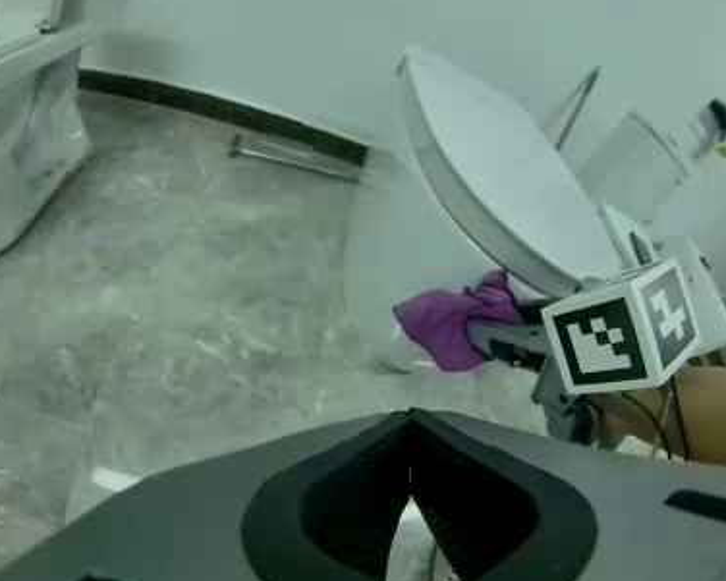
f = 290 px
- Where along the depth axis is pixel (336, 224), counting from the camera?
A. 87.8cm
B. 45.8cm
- A
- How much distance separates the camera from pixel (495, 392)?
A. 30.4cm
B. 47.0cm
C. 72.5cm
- C
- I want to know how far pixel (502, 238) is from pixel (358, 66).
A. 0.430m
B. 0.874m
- B
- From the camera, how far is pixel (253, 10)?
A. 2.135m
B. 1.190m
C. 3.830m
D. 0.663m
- D
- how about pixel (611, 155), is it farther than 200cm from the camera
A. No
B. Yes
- A
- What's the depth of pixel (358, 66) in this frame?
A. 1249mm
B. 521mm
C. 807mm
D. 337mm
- C
